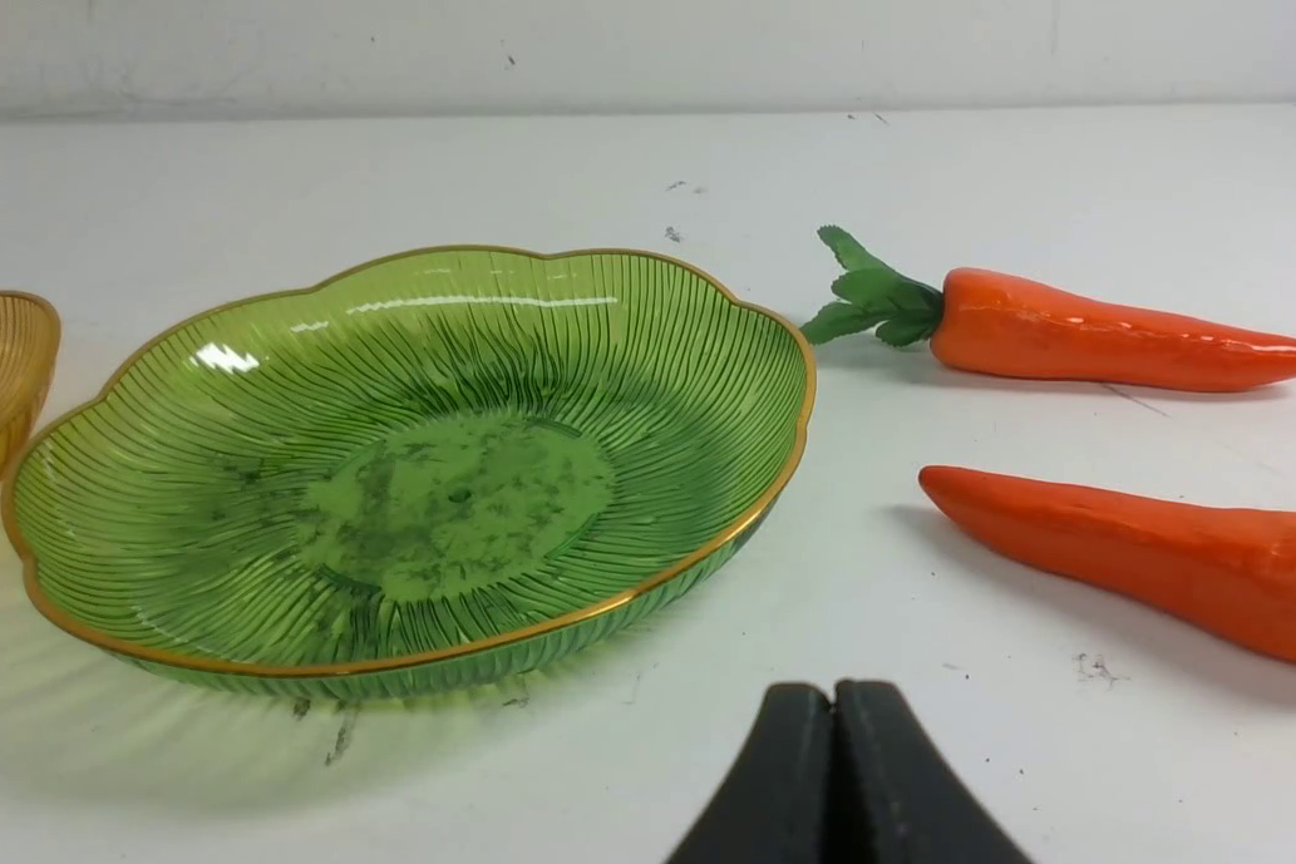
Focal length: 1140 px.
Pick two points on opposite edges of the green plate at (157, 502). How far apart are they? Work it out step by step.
Real span ≈ 22.8 cm
Edges: (25, 581), (814, 374)
Span in the image = √((814 − 25)² + (581 − 374)²) = 816 px
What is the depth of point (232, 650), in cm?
32.2
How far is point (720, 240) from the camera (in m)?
0.552
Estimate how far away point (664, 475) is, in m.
0.393
